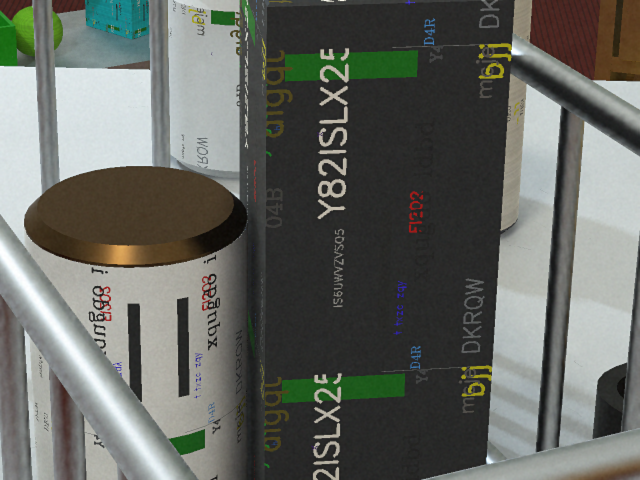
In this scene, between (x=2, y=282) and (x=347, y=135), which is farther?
(x=347, y=135)

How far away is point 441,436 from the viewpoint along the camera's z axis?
588mm

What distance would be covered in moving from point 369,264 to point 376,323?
19 millimetres

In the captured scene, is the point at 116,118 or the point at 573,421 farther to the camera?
the point at 116,118

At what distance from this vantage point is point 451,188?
55.3 cm

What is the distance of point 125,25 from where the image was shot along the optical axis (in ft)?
7.561

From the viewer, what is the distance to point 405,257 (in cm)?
56.1

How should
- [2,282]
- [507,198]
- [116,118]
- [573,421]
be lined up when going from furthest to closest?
1. [116,118]
2. [507,198]
3. [573,421]
4. [2,282]

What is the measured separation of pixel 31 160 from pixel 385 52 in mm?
415

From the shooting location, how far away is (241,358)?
587mm

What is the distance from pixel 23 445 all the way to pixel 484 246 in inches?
6.01

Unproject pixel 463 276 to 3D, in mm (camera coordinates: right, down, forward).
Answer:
(42, 11, 566)

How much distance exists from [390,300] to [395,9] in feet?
0.290

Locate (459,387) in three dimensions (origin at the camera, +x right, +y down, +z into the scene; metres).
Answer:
(0.042, 0.044, 0.582)

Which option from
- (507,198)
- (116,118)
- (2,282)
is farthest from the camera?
(116,118)

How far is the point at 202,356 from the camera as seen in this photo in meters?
0.569

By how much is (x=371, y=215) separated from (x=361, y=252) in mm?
12

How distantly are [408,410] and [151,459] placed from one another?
0.216m

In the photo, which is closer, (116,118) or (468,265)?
(468,265)

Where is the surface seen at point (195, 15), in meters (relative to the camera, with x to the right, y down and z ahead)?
(-0.056, -0.100, 0.869)

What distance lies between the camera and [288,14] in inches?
20.65

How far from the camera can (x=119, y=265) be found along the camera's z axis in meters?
0.548

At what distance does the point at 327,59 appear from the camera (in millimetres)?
532
